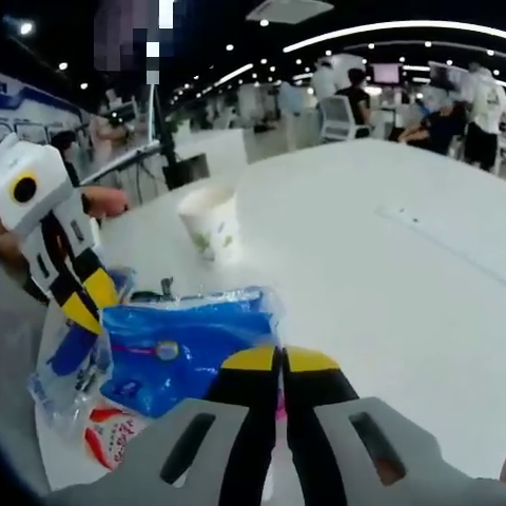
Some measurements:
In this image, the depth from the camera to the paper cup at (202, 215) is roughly 8 in.
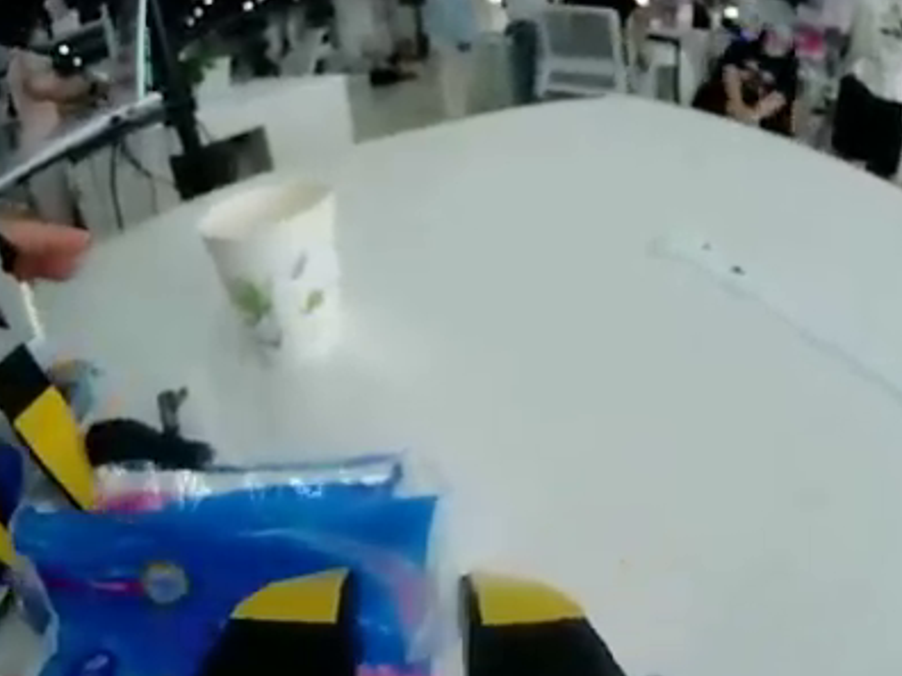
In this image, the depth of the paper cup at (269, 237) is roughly 8 in.
